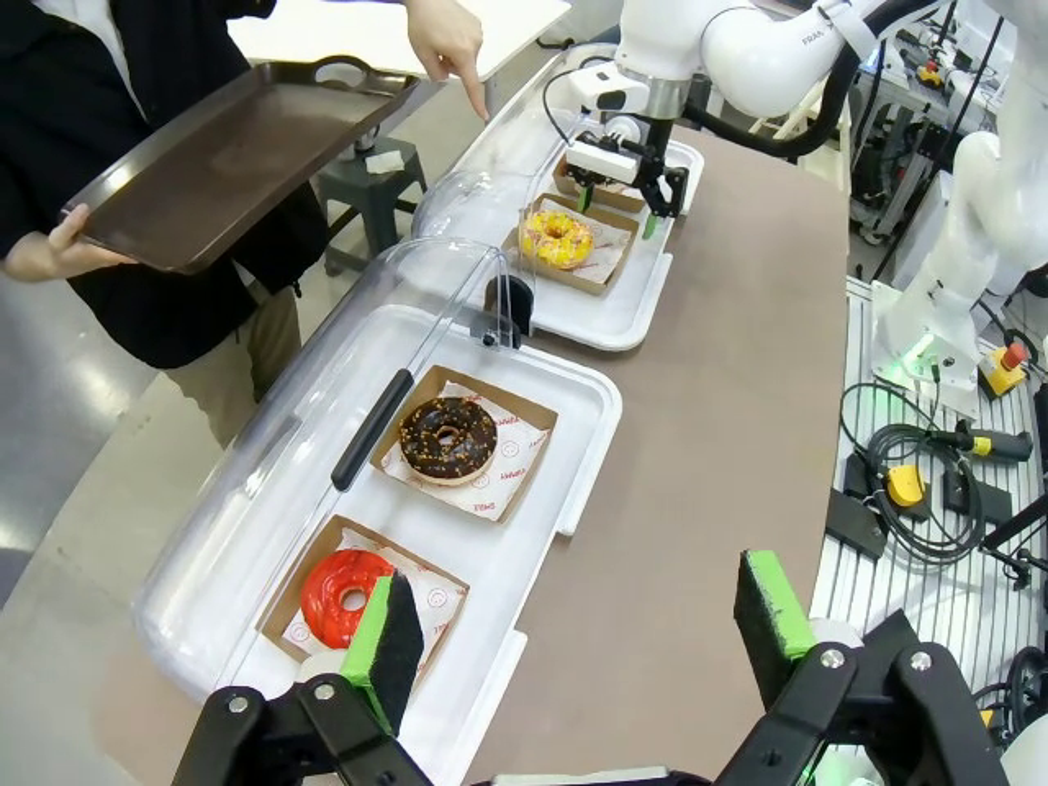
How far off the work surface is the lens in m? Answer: The lens's height over the work surface is 0.525 m.
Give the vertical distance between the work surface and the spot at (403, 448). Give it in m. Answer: The spot at (403, 448) is 0.036 m above the work surface.
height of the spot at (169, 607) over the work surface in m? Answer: Measured up from the work surface, the spot at (169, 607) is at 0.150 m.
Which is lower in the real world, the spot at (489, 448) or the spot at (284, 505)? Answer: Of the spot at (489, 448) and the spot at (284, 505), the spot at (489, 448) is lower.
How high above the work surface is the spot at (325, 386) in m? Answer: Measured up from the work surface, the spot at (325, 386) is at 0.170 m.
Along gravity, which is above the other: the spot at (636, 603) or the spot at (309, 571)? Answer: Of the spot at (636, 603) and the spot at (309, 571), the spot at (309, 571) is higher.
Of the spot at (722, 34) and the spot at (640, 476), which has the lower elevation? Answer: Of the spot at (722, 34) and the spot at (640, 476), the spot at (640, 476) is lower.
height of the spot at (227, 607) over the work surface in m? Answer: The spot at (227, 607) is 0.143 m above the work surface.
